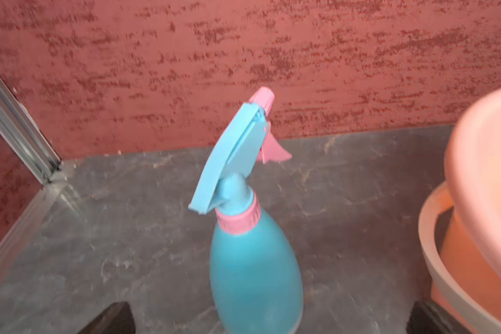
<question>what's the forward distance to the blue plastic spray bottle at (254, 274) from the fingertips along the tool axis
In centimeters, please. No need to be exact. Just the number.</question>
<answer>9</answer>
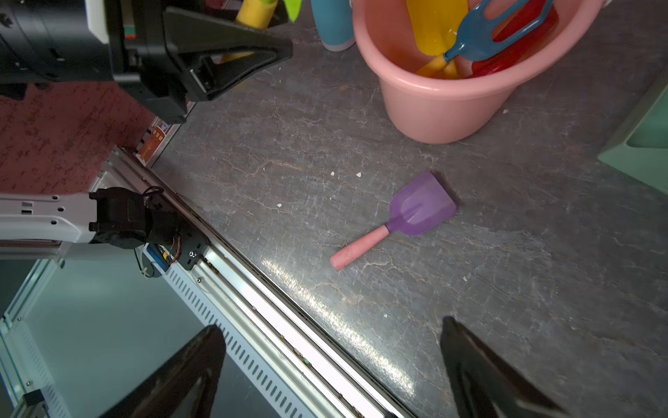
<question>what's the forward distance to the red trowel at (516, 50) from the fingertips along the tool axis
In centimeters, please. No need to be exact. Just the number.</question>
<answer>25</answer>
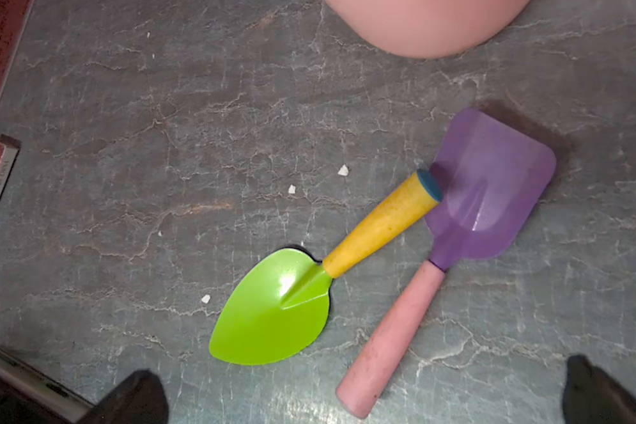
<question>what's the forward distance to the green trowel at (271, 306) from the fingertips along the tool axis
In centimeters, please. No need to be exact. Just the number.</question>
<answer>19</answer>
